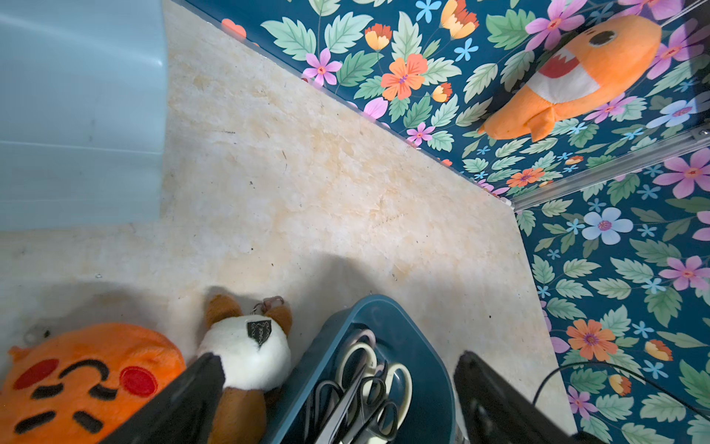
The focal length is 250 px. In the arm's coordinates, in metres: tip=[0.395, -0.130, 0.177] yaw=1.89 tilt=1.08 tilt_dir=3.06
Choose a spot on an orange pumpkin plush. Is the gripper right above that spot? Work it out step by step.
Orange pumpkin plush: at (80, 383)
Going straight down, the gripper lands at: (247, 362)
Error right in the picture ~ -0.086 m
Error up in the picture ~ -0.008 m
Picture right, in the arm's axes = (cos(yaw), sin(yaw)) = (cos(1.89), sin(1.89)) = (-0.314, 0.949)
Picture up, in the arm's axes = (-sin(yaw), cos(yaw)) = (-0.949, -0.314)
Move = error right * picture right + error up * picture up = -0.086 * (-0.314, 0.949) + (-0.008) * (-0.949, -0.314) = (0.035, -0.079) m
Goal = tip + move = (0.395, -0.130) + (0.035, -0.079) = (0.430, -0.209) m
Length of the move = sqrt(0.035**2 + (-0.079)**2) = 0.086 m
Lined up (within 0.02 m)? 0.086 >= 0.02, so no
